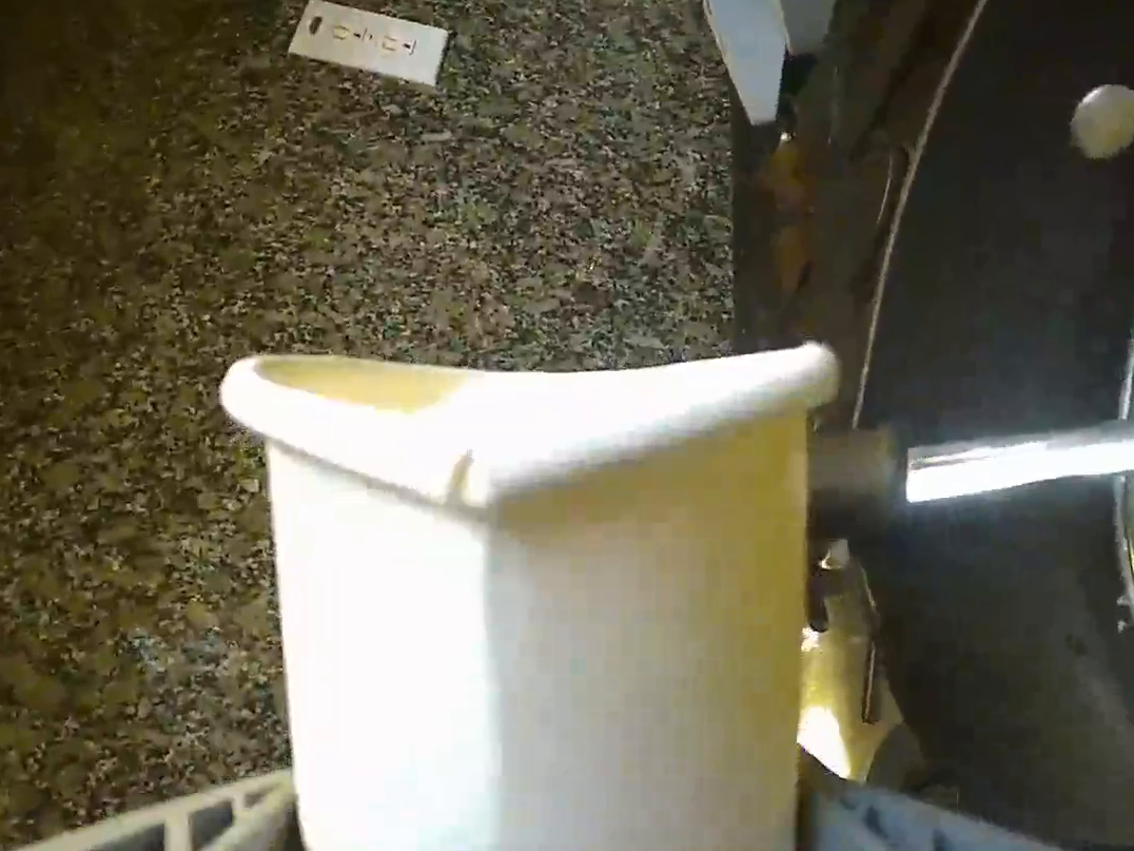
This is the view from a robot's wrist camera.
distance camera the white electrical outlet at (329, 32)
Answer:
Its depth is about 764 millimeters.
